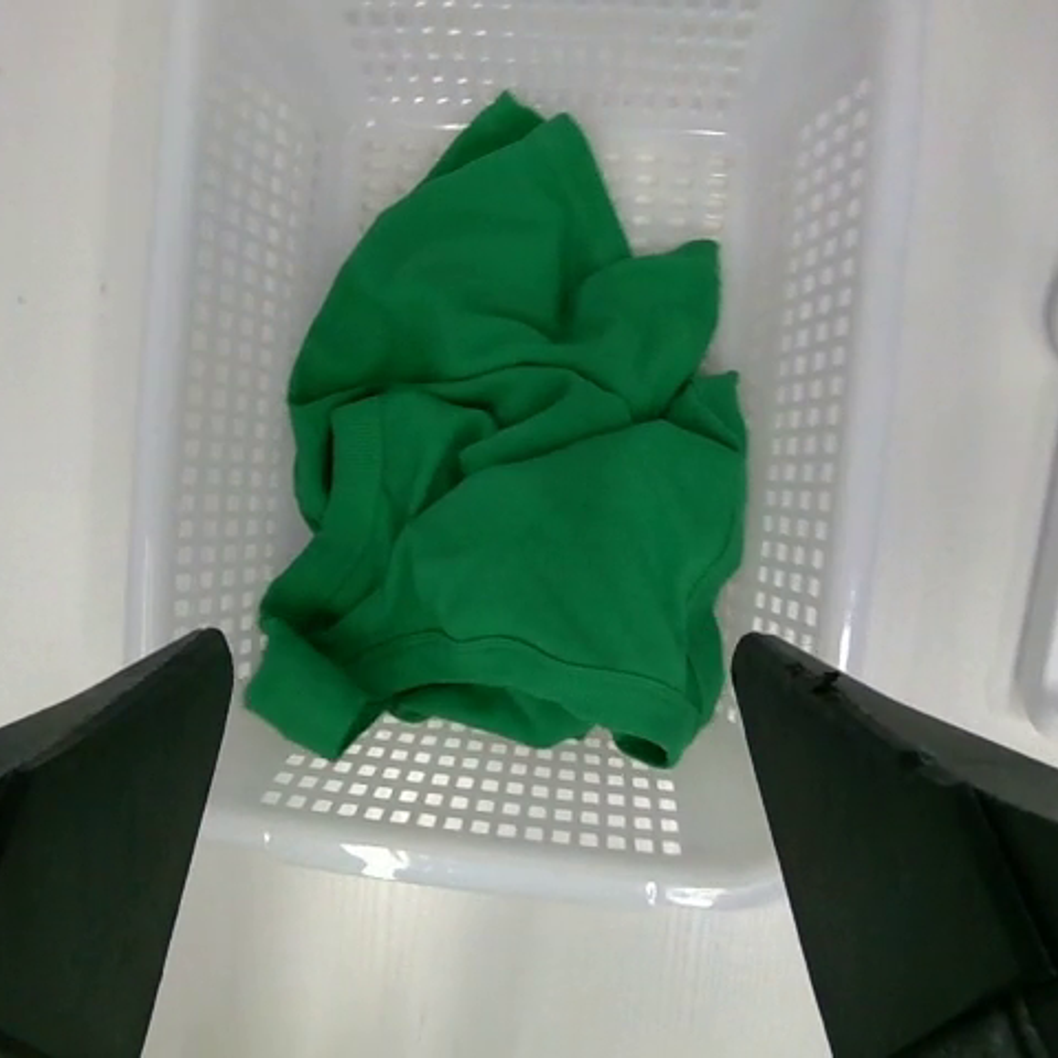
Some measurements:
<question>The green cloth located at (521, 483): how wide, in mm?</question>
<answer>Around 193 millimetres.</answer>
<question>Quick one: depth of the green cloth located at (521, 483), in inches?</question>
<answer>Around 12.9 inches.</answer>
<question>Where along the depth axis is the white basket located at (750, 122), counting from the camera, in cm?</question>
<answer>Around 37.2 centimetres.</answer>
